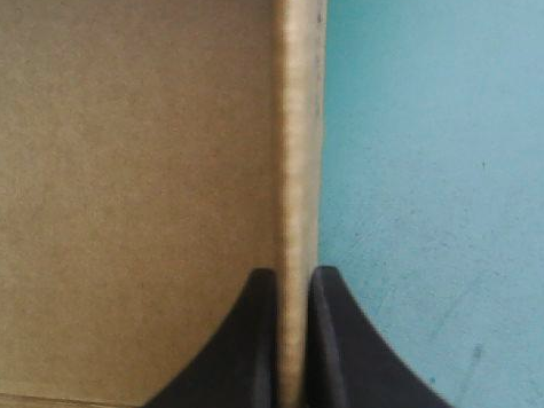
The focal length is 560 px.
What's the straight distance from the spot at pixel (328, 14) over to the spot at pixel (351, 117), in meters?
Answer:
The distance is about 0.111 meters.
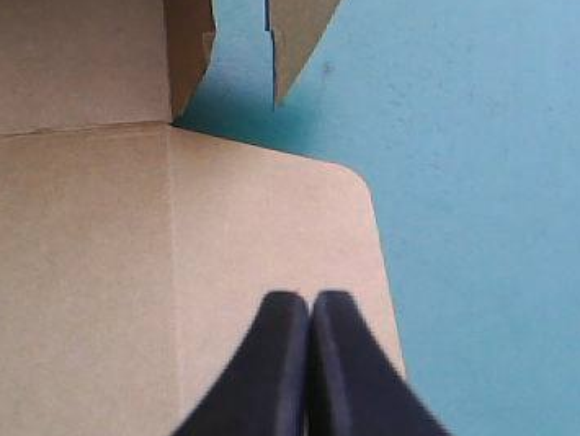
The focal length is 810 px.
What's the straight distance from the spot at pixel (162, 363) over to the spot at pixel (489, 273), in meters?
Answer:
The distance is about 0.167 meters.
